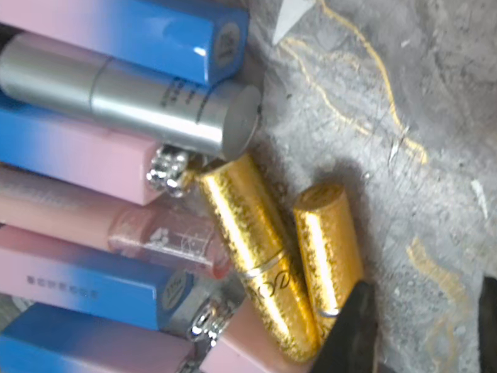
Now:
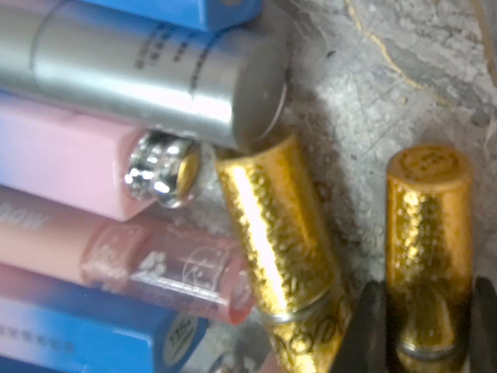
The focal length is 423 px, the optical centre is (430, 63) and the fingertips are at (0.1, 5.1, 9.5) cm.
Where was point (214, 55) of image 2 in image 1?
[212, 99]
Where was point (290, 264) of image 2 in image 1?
[252, 236]
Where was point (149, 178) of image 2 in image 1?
[163, 176]
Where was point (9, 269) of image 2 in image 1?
[50, 239]
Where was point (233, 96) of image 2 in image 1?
[224, 125]
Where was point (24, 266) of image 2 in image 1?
[62, 237]
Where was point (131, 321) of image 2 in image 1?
[141, 276]
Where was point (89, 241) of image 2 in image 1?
[113, 220]
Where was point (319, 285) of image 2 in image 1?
[275, 250]
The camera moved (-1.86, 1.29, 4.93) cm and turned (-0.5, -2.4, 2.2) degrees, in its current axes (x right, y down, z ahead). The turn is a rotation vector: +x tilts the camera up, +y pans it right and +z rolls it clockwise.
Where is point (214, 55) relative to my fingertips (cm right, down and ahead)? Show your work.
Same point in image 1: (212, 99)
Lens distortion: small
Corrected for the turn = (212, 99) rotated by (0.5, 2.4, -2.2) degrees = (236, 102)
Shift in y = 102 - 55 = 47 px
Pixels from centre = 102 - 63 = 39 px
Depth = (focal length × move down - pixels from centre × move ahead) / shift = (423 × 1.29 - 39 × 4.93) / 47 = (545.67 - 192.27) / 47 = 353.4 / 47 = 7.5 cm
Right of the camera = (x - centre x) × depth / focal length = (214 - 430) × 7.5 / 423 = -3.8 cm
Down from the camera = (y - centre y) × depth / focal length = (55 - 63) × 7.5 / 423 = -0.1 cm
Offset = (right, down, depth) - fingertips = (-3.8, -0.1, 7.5) - (0.1, 5.1, 9.5) = (-3.9, -5.2, -2.0) cm
Would closing now pinch that exact spot? no
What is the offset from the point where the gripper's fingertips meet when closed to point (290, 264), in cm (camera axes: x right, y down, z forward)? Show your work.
Same point in image 1: (252, 236)
Lens distortion: small, but non-square pixels can throw off triangulation
Estimated depth ≈ 9.2 cm
Right of the camera ≈ -3.0 cm
Down from the camera ≈ 4.1 cm
Offset = (right, down, depth) - fingertips = (-3.0, 4.1, 9.2) - (0.1, 5.1, 9.5) = (-3.1, -1.0, -0.3) cm
Would closing now pinch that exact spot? maybe
